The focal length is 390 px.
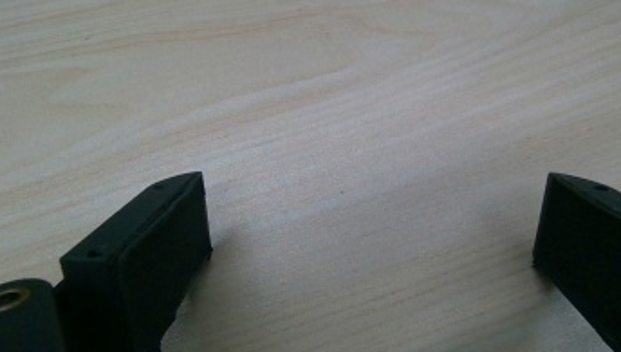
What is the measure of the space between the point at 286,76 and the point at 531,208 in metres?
0.085

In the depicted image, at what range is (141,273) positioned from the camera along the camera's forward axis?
0.066m

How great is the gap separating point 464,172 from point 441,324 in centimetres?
4.3

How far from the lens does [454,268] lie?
99 mm

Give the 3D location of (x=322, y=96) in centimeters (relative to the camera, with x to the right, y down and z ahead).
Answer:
(0.4, -2.6, 12.6)

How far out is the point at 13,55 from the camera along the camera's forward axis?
0.468ft

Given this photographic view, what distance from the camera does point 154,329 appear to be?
2.70 inches

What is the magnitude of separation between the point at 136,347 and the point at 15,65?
0.408 feet

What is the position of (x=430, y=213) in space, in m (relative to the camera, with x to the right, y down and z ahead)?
(0.033, 0.010, 0.106)

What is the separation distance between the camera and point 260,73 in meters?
0.132

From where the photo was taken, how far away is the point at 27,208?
11.5 cm

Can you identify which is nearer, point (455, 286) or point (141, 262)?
point (141, 262)

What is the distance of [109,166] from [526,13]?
5.94 inches

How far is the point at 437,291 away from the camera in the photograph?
0.317 feet

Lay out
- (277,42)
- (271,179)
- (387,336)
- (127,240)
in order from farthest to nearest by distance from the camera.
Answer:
(277,42)
(271,179)
(387,336)
(127,240)

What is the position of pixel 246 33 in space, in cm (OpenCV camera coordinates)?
(-2.3, -5.1, 14.1)

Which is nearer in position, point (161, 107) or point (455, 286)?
point (455, 286)

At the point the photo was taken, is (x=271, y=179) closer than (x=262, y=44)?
Yes

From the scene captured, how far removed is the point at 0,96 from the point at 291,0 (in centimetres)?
10.3

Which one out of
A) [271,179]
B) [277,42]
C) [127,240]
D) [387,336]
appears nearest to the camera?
[127,240]

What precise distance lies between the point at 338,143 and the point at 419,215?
0.032m

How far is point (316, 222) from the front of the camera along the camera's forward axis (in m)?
0.107

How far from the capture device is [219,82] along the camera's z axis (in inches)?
5.17
